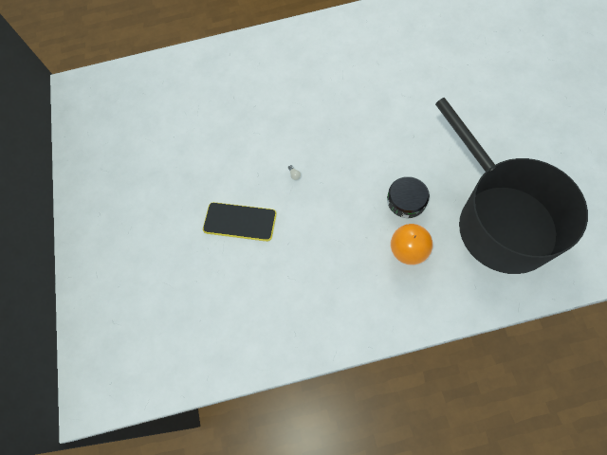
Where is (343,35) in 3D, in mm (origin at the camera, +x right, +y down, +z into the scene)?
(104, -495, 1133)

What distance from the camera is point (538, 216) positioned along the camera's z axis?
2.984 ft

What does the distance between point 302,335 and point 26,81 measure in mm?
861

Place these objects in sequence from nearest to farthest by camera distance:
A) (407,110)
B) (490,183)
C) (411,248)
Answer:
(411,248) < (490,183) < (407,110)

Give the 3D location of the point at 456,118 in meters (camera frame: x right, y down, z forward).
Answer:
(0.299, -0.214, 0.858)

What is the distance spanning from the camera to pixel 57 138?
1074mm

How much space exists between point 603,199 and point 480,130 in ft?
0.949

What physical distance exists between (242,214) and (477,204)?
1.647 feet

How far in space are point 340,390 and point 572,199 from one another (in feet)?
3.710

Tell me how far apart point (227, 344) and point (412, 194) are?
1.581ft

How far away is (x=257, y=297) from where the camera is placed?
891 mm

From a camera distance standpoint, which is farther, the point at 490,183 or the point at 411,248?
the point at 490,183

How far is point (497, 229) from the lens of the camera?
2.969ft

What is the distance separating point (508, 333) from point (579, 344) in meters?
0.259

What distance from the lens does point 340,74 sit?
108.7cm

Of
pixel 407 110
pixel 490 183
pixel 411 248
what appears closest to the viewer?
pixel 411 248

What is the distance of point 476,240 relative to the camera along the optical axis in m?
0.839

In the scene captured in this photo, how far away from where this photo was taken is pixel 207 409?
167.3 cm

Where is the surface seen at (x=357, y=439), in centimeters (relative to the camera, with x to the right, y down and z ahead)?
(19.5, 77.1, 159.9)

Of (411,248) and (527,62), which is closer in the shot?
(411,248)

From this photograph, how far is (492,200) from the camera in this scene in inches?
36.61

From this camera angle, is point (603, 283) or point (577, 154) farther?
point (577, 154)

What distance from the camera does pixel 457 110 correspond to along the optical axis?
3.361 feet
